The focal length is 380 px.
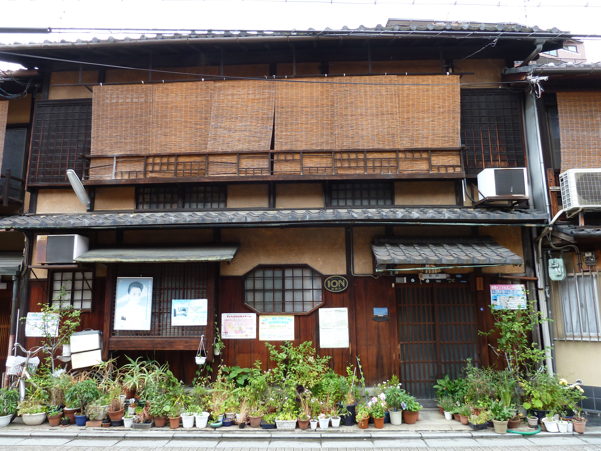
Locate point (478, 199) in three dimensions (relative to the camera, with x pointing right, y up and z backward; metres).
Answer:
(4.61, 0.67, -9.74)

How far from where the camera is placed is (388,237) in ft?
30.8

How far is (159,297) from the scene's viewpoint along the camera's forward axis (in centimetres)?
930

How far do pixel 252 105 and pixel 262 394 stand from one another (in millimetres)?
7113

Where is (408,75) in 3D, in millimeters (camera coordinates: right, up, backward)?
(2801, 3881, -9750)

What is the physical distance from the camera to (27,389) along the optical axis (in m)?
8.69

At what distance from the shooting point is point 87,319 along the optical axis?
31.8ft

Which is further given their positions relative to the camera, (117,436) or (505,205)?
(505,205)

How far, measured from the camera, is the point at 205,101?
32.9 feet

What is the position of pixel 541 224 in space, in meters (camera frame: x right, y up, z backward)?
(5.71, 0.03, -8.89)

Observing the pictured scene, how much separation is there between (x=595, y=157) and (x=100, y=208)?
42.6 feet

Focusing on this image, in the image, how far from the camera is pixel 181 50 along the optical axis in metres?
10.4

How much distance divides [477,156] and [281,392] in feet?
25.2

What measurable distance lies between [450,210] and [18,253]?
38.2 ft

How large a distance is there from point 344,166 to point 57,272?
811cm

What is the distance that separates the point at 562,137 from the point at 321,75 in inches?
248

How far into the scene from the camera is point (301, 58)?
1032 centimetres

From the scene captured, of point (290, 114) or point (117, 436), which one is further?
point (290, 114)

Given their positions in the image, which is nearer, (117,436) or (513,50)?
(117,436)

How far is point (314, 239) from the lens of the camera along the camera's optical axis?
9633mm

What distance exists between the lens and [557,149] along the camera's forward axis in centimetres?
980
